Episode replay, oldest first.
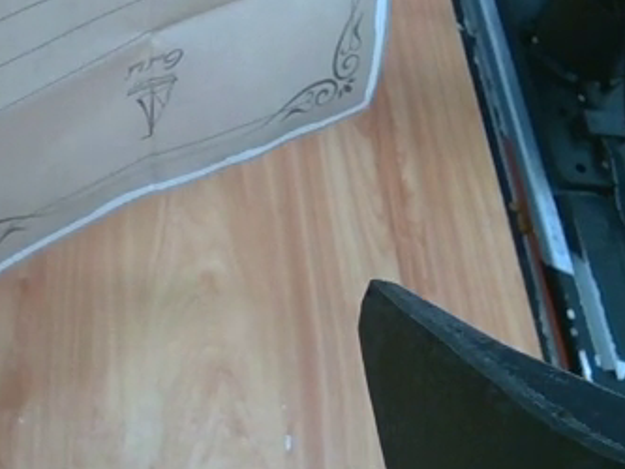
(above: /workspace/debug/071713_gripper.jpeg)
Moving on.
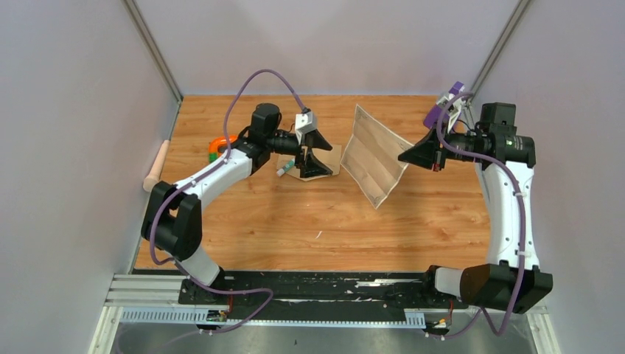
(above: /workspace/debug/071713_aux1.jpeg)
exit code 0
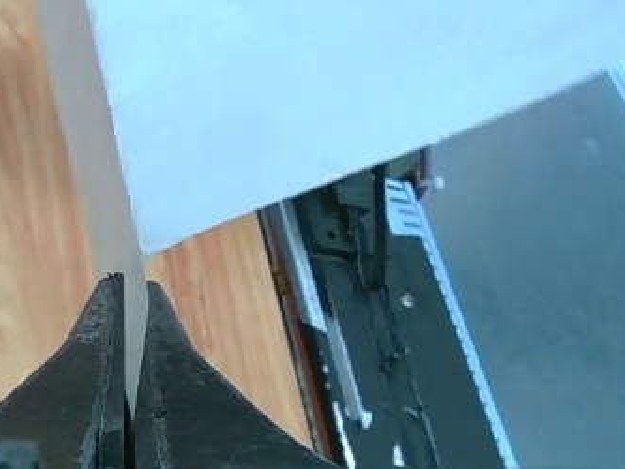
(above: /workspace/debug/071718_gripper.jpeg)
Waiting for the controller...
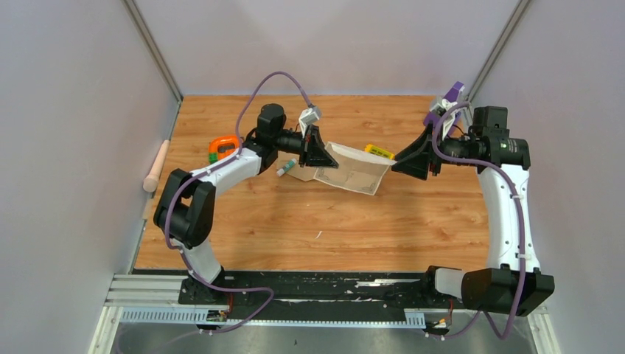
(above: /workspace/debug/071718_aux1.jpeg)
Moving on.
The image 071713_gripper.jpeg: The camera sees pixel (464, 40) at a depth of 54cm.
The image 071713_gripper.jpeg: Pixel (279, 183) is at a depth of 44cm.
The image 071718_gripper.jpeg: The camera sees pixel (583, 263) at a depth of 71cm.
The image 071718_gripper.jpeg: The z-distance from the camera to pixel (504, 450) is 53cm.
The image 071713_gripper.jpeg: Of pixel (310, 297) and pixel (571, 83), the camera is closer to pixel (310, 297).
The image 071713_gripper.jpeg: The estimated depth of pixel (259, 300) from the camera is 41cm.
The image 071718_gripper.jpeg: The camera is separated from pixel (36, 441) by 7cm.
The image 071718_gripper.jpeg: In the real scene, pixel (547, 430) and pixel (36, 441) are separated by 53cm, point to point.
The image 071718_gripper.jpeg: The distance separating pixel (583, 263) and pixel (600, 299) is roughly 3cm.
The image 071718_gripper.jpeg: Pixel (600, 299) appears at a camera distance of 69cm.
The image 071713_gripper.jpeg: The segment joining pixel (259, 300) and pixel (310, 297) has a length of 3cm.
